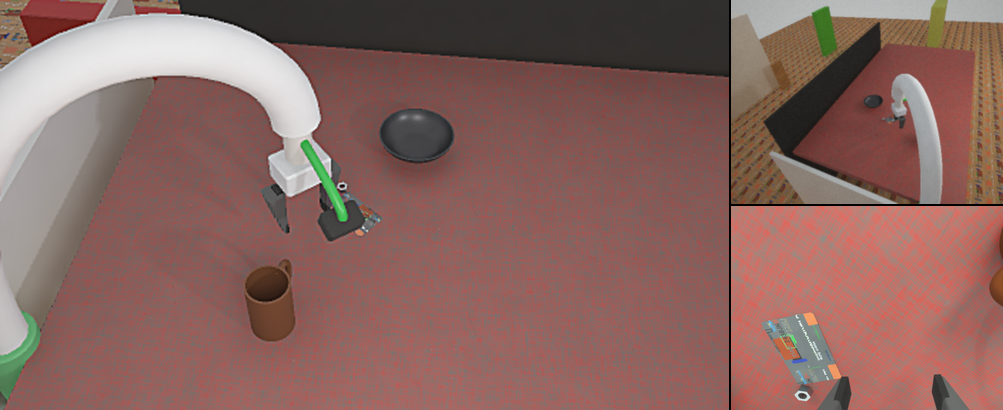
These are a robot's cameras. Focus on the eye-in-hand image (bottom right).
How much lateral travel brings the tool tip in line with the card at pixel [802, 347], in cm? 9.3 cm left
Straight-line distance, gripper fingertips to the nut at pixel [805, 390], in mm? Roughly 119 mm
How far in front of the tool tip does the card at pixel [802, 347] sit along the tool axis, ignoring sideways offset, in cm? Roughly 4.6 cm
